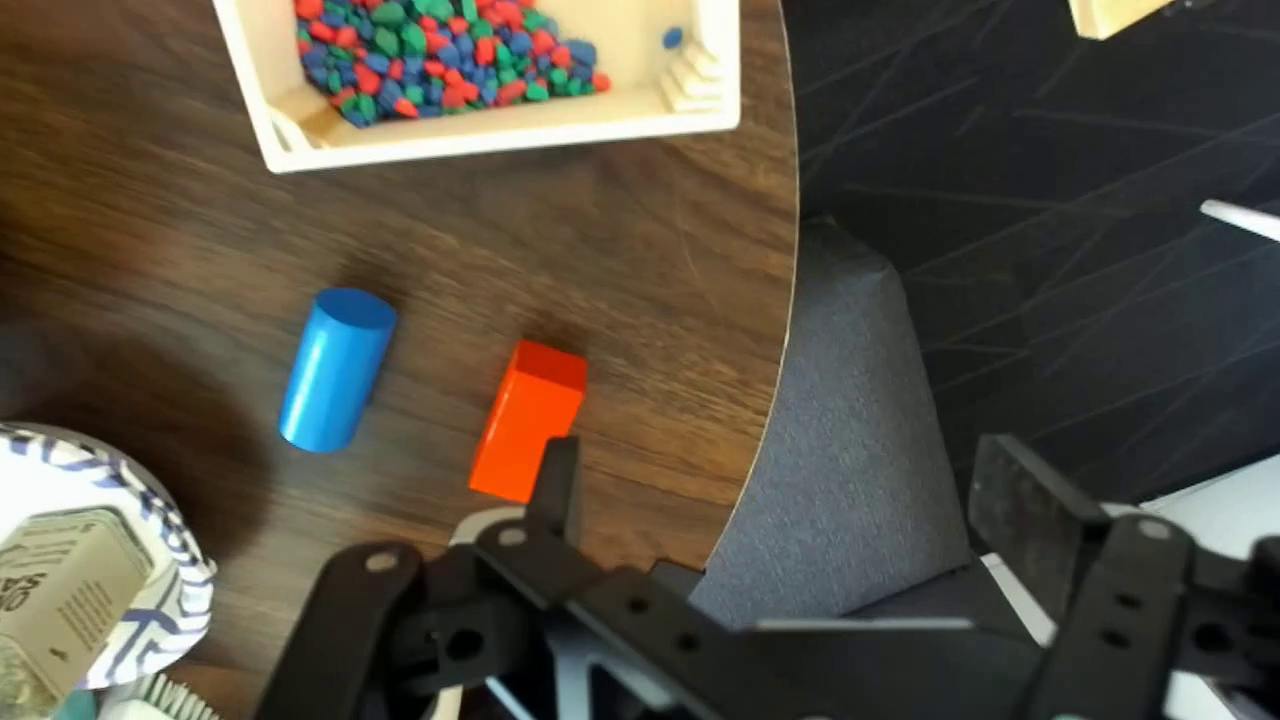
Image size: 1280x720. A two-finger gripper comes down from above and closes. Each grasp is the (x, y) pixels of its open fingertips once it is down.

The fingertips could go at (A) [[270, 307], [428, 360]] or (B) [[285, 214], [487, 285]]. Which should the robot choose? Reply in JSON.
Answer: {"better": "A", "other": "misses"}

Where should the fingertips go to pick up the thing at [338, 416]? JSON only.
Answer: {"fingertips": [[277, 338], [406, 382]]}

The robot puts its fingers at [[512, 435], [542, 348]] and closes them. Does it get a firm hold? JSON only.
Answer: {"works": false, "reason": "finger_hits_object"}

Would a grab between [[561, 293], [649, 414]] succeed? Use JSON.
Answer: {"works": false, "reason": "slips"}

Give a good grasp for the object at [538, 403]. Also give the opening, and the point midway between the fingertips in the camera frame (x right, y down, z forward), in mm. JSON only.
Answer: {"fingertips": [[436, 388], [592, 425]], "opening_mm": 67, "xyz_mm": [-54, 18, 310]}

